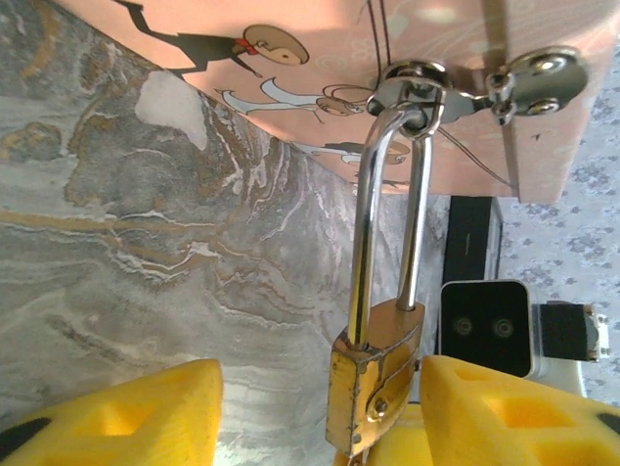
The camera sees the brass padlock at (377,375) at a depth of eight centimetres.
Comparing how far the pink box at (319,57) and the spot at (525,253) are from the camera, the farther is the spot at (525,253).
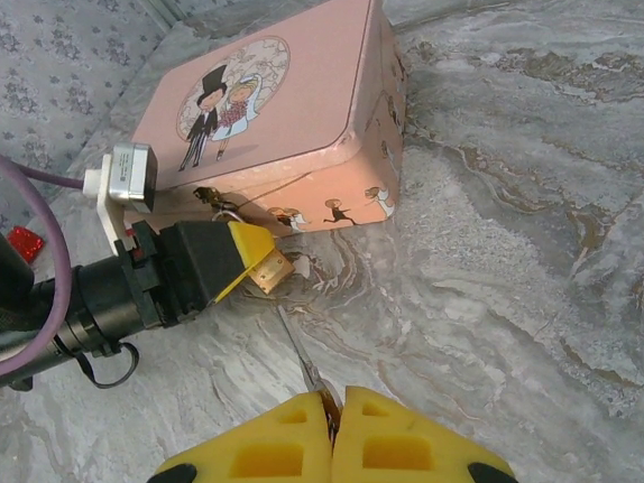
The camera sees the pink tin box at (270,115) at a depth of thirty-two centimetres.
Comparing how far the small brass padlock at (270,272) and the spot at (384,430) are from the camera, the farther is the small brass padlock at (270,272).
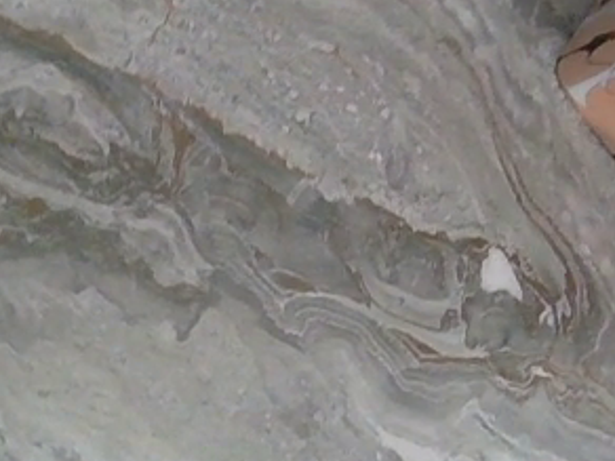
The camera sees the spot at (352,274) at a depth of twenty-six centimetres.
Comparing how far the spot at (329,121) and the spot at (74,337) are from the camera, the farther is the spot at (329,121).
